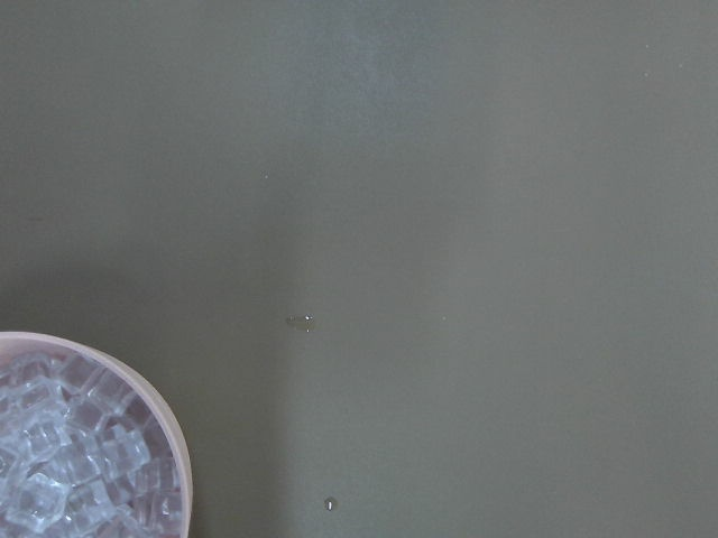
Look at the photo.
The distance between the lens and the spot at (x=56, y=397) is 322 mm.
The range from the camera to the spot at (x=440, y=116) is 414 mm.
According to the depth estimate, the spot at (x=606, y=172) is 417 mm from the camera.
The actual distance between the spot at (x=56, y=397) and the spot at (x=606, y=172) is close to 428 mm.
